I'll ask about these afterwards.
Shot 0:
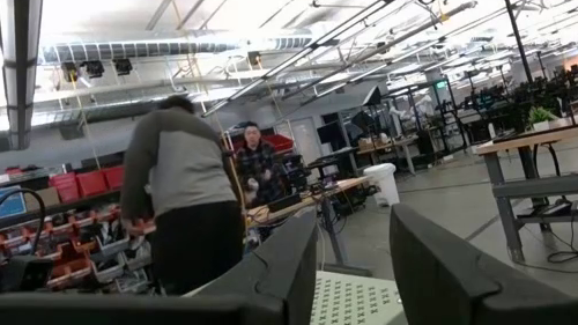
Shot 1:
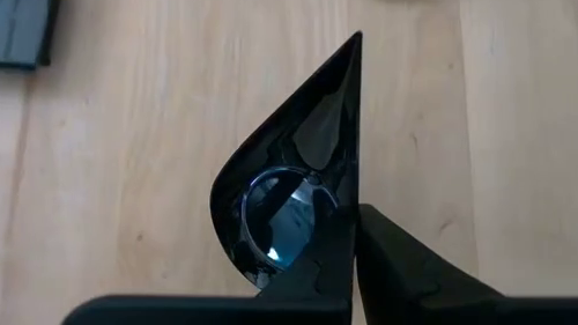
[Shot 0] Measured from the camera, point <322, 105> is 5.3 meters away.
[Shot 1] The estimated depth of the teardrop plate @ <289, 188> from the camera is 0.1 meters.
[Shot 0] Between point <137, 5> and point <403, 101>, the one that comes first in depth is point <137, 5>.
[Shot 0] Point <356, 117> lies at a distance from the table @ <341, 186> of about 2.7 meters.
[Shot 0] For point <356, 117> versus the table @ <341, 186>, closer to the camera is the table @ <341, 186>.
